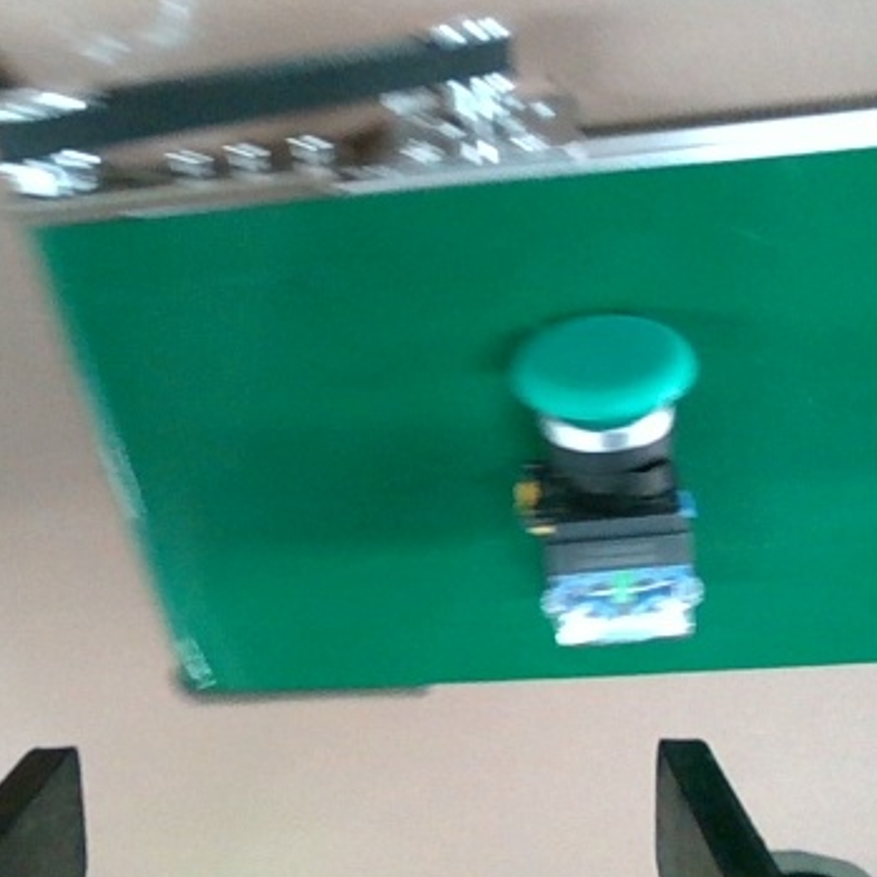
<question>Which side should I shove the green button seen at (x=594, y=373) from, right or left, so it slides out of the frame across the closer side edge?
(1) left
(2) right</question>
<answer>(1) left</answer>
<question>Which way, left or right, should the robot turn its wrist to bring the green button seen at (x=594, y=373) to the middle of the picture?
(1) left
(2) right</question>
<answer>(2) right</answer>
